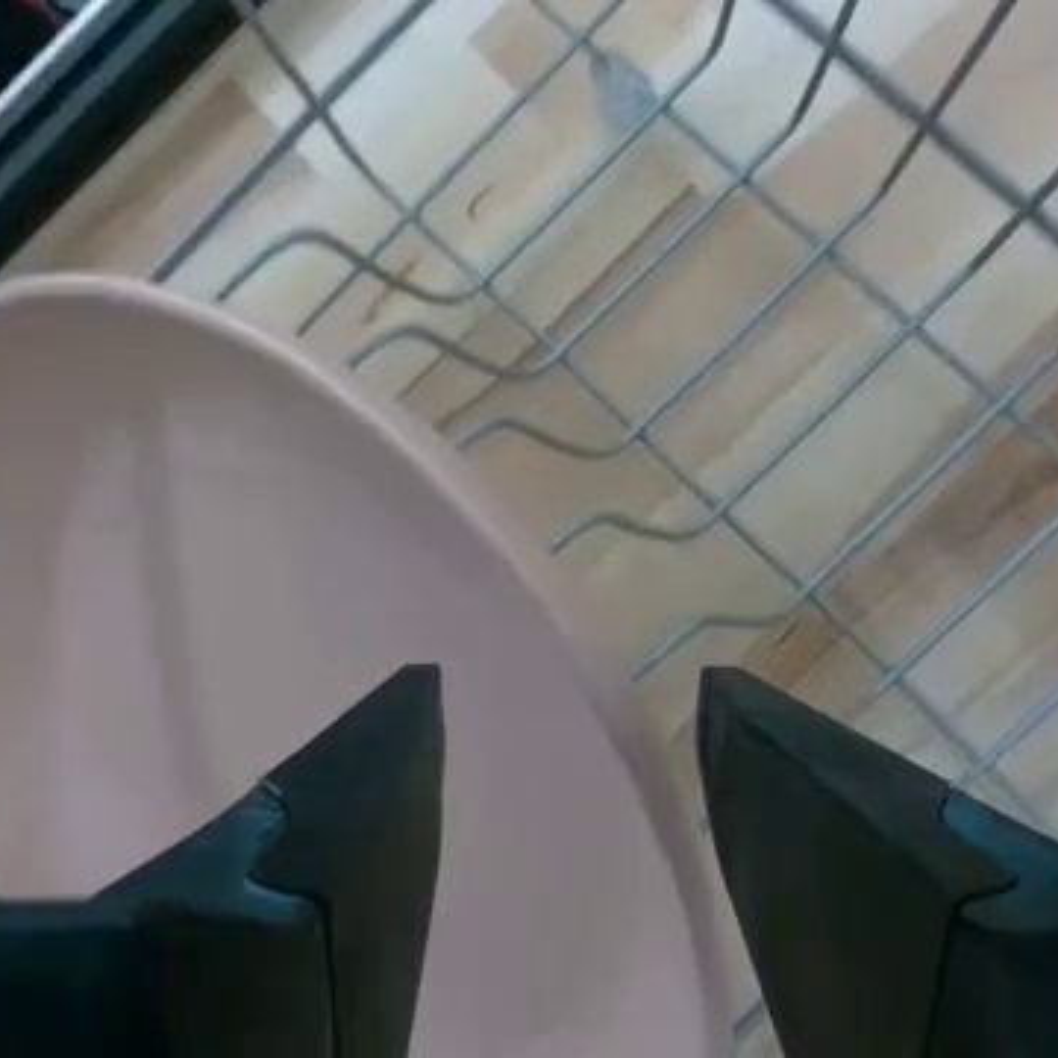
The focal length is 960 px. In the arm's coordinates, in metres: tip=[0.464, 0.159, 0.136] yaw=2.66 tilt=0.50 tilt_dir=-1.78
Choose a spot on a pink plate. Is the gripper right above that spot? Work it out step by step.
Pink plate: at (189, 539)
Going straight down, the gripper lands at: (577, 702)
Offset right in the picture ~ -0.077 m
Offset up in the picture ~ 0.029 m
Picture right, in the arm's axes = (cos(yaw), sin(yaw)) = (cos(2.66), sin(2.66)) = (-0.886, 0.463)
Picture up, in the arm's axes = (-sin(yaw), cos(yaw)) = (-0.463, -0.886)
Move = offset right * picture right + offset up * picture up = -0.077 * (-0.886, 0.463) + 0.029 * (-0.463, -0.886) = (0.055, -0.061) m
Goal = tip + move = (0.464, 0.159) + (0.055, -0.061) = (0.519, 0.098) m
Distance to move = sqrt(0.055**2 + (-0.061)**2) = 0.082 m
Lined up (within 0.02 m)? 0.082 >= 0.02, so no
